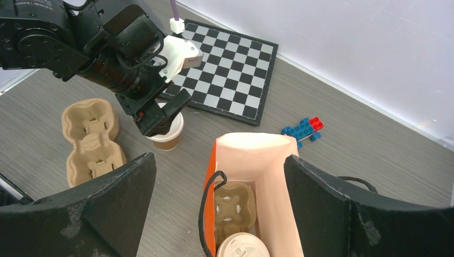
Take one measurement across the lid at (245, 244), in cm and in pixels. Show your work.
Real size ~ 7.2 cm
Opposite edges: (221, 244), (264, 244)
Size in the image = 264 - 221 = 43 px
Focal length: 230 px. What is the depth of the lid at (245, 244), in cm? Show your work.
Distance from the camera = focal length * real size / size in the image = 230 * 7.2 / 43 = 38.5 cm
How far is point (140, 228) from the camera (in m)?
0.122
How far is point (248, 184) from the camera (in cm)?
50.8
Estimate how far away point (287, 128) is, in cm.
59.6
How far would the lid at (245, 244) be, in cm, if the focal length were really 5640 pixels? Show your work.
Distance from the camera = focal length * real size / size in the image = 5640 * 7.2 / 43 = 944.4 cm
